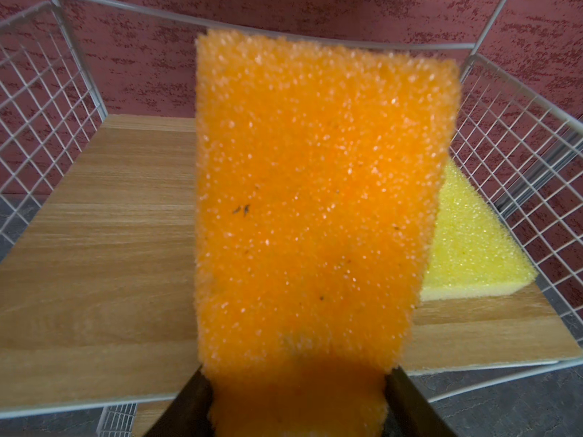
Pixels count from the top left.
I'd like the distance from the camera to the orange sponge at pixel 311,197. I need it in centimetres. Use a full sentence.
From the look of it, the orange sponge at pixel 311,197 is 5.7 centimeters from the camera.

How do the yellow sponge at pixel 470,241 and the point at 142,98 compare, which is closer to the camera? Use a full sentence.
Between the yellow sponge at pixel 470,241 and the point at 142,98, the lens is nearest to the yellow sponge at pixel 470,241.

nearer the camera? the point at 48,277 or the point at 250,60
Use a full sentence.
In the comparison between the point at 48,277 and the point at 250,60, the closer to the camera is the point at 250,60.

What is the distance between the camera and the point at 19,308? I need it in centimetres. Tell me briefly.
The point at 19,308 is at a depth of 11.4 centimeters.

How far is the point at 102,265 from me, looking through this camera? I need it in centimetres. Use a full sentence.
From the viewpoint of this photo, the point at 102,265 is 12.9 centimeters away.

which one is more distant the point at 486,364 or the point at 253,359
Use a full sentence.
Of the pair the point at 486,364 and the point at 253,359, the one farther out is the point at 486,364.

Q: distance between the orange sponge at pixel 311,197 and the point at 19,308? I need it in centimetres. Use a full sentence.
As the crow flies, the orange sponge at pixel 311,197 to the point at 19,308 is 14.5 centimeters.

